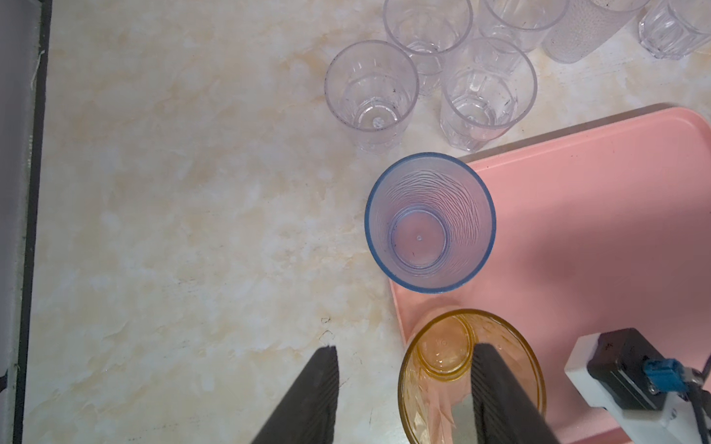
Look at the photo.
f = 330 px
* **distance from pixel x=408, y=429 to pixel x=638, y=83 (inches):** 16.5
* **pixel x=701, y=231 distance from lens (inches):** 11.7
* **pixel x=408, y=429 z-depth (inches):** 7.5
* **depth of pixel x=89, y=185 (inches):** 15.7
